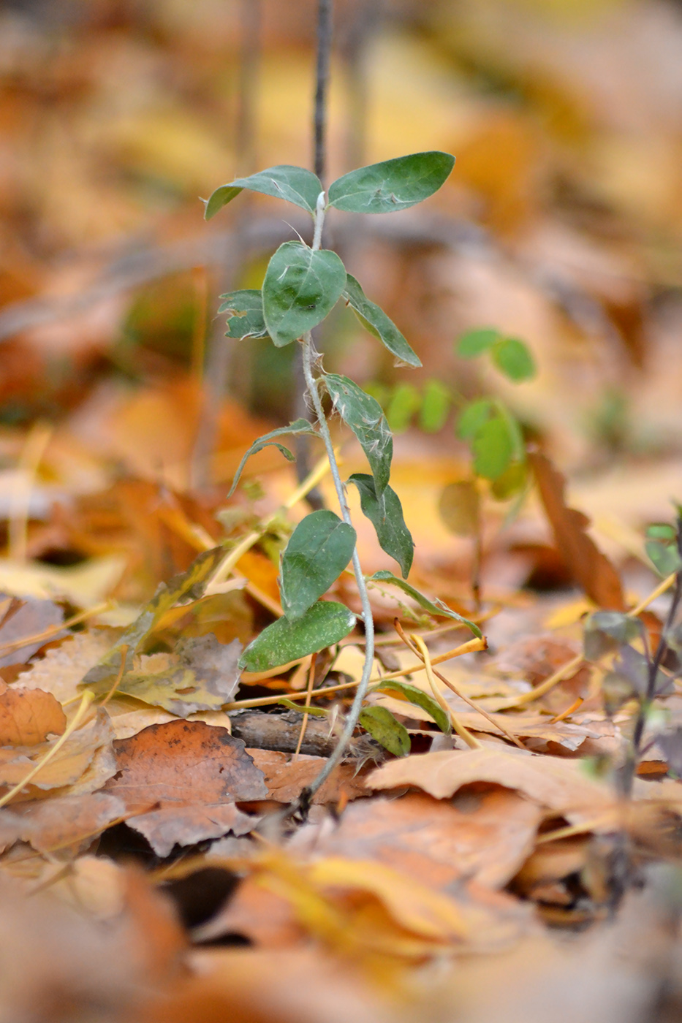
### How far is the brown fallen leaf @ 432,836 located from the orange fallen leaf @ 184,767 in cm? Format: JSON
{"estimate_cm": 7.2}

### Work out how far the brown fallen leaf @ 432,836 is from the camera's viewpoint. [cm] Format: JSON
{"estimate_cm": 29.1}

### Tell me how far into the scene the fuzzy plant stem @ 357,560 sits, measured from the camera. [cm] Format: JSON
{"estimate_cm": 31.4}

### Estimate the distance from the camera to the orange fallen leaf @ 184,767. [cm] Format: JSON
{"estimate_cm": 32.6}

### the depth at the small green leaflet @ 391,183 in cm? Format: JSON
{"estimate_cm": 30.8}

